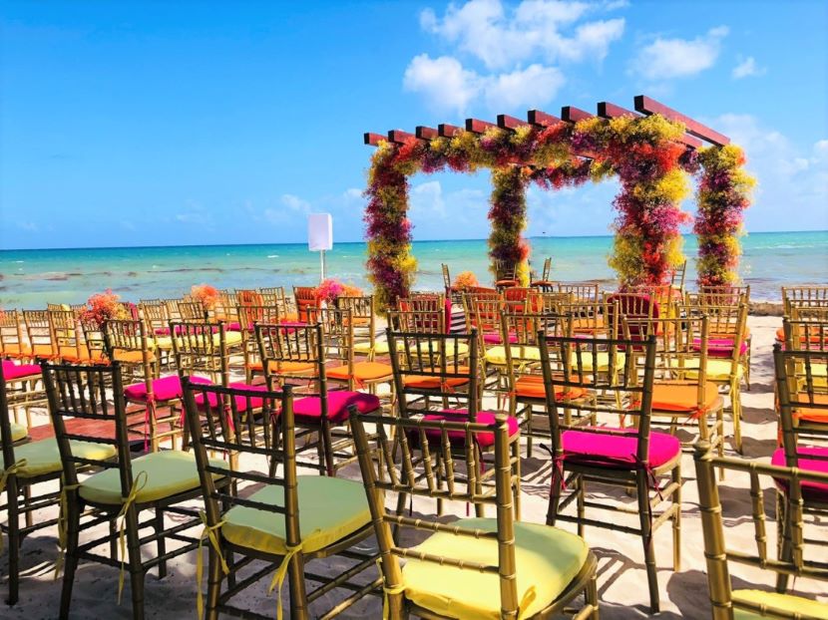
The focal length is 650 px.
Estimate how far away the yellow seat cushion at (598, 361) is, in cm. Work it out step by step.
Edges: (570, 361), (625, 361)
Physical span ≈ 35.9 cm
Span in pixels = 625 − 570 = 55 px
Depth = focal length × physical span / span in pixels = 650 × 35.9 / 55 = 424.3 cm
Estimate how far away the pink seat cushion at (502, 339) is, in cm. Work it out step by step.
Edges: (482, 340), (517, 337)
Physical span ≈ 31.5 cm
Span in pixels = √((517 − 482)² + (340 − 337)²) = 35 px
Depth = focal length × physical span / span in pixels = 650 × 31.5 / 35 = 585.0 cm
